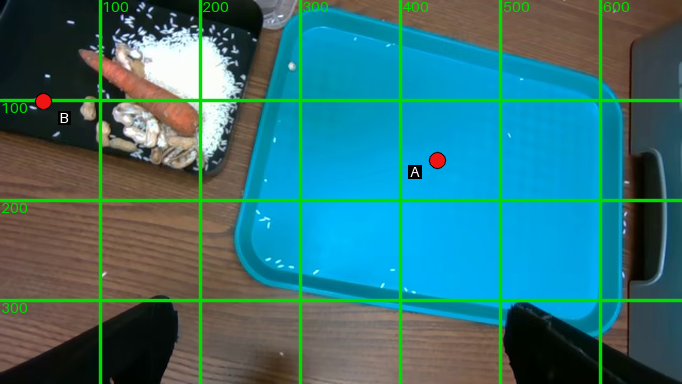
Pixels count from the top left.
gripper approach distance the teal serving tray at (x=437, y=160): 11.4 inches
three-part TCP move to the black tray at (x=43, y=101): 11.5 inches to the left, 0.2 inches up, 10.5 inches forward
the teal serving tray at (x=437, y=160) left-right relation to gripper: right
